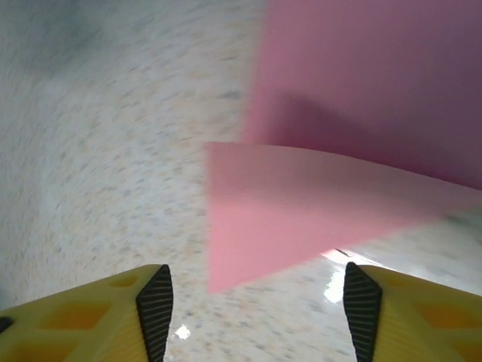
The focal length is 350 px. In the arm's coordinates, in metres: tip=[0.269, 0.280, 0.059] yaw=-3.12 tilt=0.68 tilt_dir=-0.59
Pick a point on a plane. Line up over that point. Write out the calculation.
Plane: at (323, 203)
Where the gripper would land: (330, 231)
Error right in the picture ≈ -0.003 m
Error up in the picture ≈ 0.011 m
Picture right, in the arm's axes = (cos(yaw), sin(yaw)) = (cos(-3.12), sin(-3.12)) = (-1.000, -0.022)
Picture up, in the arm's axes = (-sin(yaw), cos(yaw)) = (0.022, -1.000)
Move = error right × picture right + error up × picture up = -0.003 × (-1.000, -0.022) + 0.011 × (0.022, -1.000) = (0.003, -0.011) m
Target = tip + move = (0.269, 0.280) + (0.003, -0.011) = (0.272, 0.269) m
Length of the move = √(0.003² + (-0.011)²) = 0.011 m
Lined up to begin with (within 0.02 m)? 0.011 < 0.02, so yes
